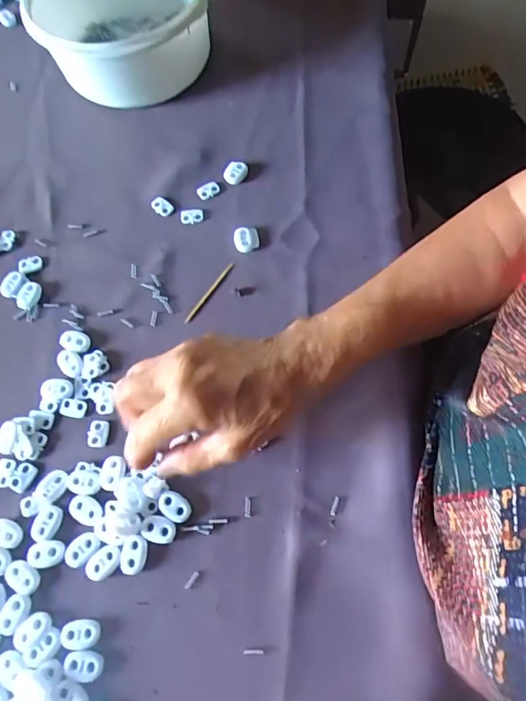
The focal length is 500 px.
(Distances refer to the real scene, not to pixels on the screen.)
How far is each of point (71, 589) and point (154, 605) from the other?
0.172ft

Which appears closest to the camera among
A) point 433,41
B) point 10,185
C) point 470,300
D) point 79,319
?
point 470,300

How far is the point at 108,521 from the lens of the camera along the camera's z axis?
1.105ft

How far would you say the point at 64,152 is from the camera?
44.4cm

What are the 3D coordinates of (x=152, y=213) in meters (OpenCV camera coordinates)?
(-0.093, -0.117, 0.423)

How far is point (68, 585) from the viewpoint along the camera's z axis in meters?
0.329

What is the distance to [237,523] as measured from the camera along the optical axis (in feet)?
1.106

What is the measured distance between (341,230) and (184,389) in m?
0.208

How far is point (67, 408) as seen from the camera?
36.8 centimetres

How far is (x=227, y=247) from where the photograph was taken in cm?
40.3

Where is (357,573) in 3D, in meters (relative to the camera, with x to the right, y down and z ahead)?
(0.058, 0.136, 0.319)

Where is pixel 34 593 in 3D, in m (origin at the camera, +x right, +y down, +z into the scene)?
(-0.140, 0.149, 0.328)

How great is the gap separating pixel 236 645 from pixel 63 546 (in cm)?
12.4

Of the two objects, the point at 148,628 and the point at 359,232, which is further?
the point at 359,232

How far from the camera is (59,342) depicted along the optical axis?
38.2cm

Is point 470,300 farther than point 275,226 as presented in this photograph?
No

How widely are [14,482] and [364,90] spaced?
425mm

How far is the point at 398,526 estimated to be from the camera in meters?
0.325

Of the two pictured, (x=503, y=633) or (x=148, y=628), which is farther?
(x=148, y=628)

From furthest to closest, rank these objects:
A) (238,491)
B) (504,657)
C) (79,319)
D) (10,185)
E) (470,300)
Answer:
1. (10,185)
2. (79,319)
3. (238,491)
4. (470,300)
5. (504,657)

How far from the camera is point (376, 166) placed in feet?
1.376

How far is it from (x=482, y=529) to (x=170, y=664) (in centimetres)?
19.7

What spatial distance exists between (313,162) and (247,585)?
327 mm
